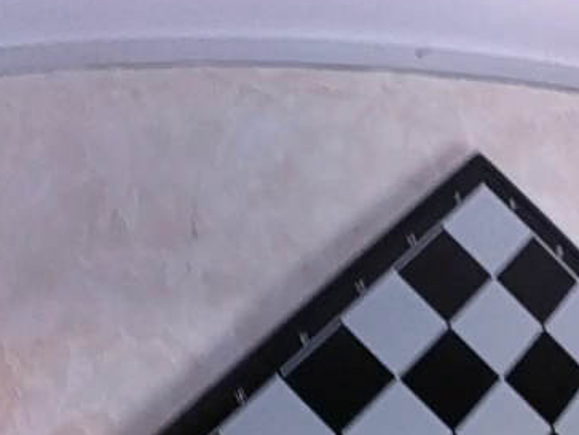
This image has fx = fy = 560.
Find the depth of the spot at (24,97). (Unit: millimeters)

About 271 mm

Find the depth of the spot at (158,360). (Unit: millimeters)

About 222 mm

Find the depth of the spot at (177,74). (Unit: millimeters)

About 284 mm

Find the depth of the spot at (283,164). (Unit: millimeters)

About 265 mm

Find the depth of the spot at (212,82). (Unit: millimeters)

About 283 mm

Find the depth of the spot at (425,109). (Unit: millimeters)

About 288 mm

